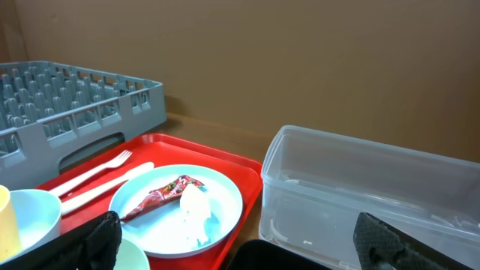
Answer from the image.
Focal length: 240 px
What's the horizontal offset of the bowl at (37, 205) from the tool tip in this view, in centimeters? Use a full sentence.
The side offset from the fingertips to the bowl at (37, 205) works out to 25.1 cm to the left.

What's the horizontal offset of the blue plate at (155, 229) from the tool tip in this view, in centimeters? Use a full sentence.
The side offset from the fingertips to the blue plate at (155, 229) works out to 10.9 cm to the left.

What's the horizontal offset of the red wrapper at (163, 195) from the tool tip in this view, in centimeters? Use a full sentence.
The side offset from the fingertips to the red wrapper at (163, 195) works out to 11.3 cm to the left.

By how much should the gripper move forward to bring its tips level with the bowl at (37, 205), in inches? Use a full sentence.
The fingertips would draw even with the bowl at (37, 205) after a forward move of 6.4 in.

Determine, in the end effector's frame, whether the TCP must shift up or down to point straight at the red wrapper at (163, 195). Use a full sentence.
In the end effector's frame, pointing straight at the red wrapper at (163, 195) requires the gripper to move down.

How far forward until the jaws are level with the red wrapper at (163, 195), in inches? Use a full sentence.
Counting only the direction the gripper points, the red wrapper at (163, 195) is ahead of the jaw tips by 8.8 in.

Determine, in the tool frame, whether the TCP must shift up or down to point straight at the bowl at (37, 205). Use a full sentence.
For pointing at the bowl at (37, 205), the required vertical shift in the gripper frame is down.

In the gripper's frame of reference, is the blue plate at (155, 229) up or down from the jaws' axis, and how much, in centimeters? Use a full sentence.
The up/down move of the end effector in its own frame that lines it up with the blue plate at (155, 229) is 17.6 cm down.

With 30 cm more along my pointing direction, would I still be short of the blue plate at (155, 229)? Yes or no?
no

